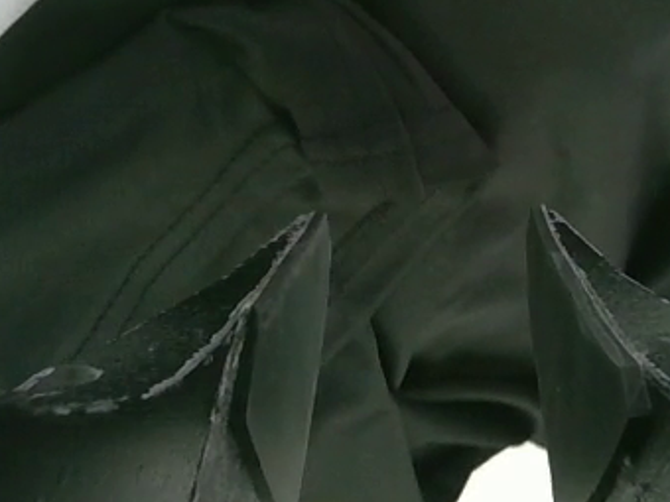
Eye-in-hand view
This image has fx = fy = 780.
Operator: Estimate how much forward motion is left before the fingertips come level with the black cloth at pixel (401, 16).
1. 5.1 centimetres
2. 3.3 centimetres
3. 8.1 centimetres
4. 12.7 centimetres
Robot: 1
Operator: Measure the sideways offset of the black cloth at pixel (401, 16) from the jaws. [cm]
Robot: left 0.5 centimetres
